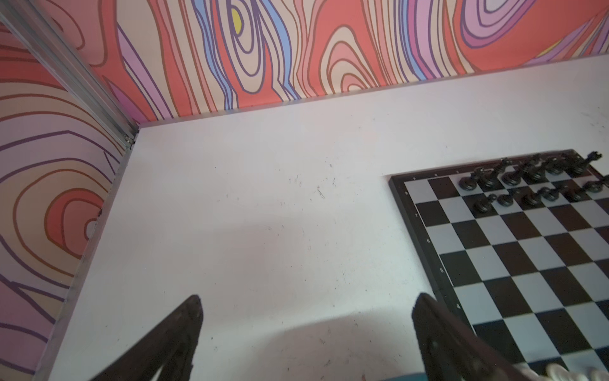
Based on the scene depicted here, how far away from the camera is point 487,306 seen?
0.701 feet

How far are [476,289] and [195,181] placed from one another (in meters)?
0.388

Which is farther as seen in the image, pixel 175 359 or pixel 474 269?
pixel 474 269

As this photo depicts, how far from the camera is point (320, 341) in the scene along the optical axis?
217 mm

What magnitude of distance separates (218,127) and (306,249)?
0.278 meters

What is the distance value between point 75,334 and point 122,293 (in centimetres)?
5.1

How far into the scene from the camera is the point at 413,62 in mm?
456

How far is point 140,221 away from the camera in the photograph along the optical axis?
30.4 centimetres

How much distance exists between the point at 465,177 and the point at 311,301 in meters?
0.263

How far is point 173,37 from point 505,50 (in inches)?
26.52

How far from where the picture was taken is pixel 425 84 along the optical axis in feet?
1.479

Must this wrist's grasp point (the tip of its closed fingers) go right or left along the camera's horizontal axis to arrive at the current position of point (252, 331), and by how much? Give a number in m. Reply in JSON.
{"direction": "left", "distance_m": 0.055}

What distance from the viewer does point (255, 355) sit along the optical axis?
21.4cm

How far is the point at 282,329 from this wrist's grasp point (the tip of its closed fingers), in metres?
0.160

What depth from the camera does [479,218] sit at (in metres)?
0.265

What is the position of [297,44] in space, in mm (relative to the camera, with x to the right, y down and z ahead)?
(-14, -246, 393)

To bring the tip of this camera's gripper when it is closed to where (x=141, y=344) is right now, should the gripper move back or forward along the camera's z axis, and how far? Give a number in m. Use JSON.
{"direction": "back", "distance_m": 0.026}

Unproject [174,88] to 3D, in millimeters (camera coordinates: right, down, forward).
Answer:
(-251, -176, 408)

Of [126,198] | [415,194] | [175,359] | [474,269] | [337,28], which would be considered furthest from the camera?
[337,28]

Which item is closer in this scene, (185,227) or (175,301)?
(175,301)

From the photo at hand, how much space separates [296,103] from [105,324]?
42.2cm

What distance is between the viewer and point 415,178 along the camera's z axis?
302 millimetres

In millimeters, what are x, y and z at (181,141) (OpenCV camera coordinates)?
(-226, -78, 391)

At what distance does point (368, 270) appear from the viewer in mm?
252

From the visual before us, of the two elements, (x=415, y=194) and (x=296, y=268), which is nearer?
(x=296, y=268)

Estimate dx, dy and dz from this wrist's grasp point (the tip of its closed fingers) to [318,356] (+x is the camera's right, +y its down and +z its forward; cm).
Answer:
(1.4, 10.6, 11.7)

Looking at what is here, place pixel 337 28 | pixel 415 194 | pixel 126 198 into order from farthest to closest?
pixel 337 28 → pixel 126 198 → pixel 415 194
